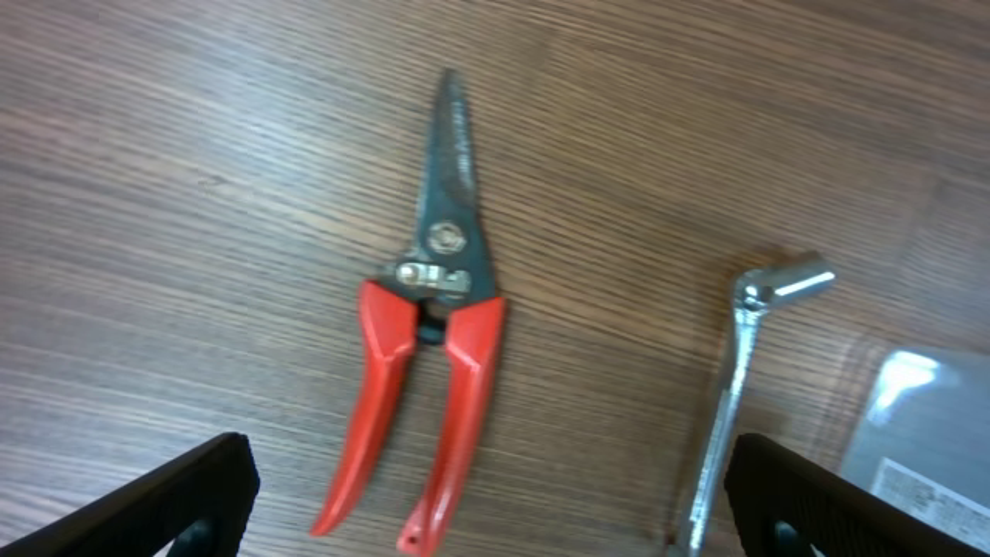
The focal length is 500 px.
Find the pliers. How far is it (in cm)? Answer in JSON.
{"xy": [430, 300], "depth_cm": 18.0}
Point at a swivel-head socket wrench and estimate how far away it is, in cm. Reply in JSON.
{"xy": [768, 287], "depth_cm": 18.3}
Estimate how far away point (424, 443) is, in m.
0.19
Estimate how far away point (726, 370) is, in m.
0.19
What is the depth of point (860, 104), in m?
0.20
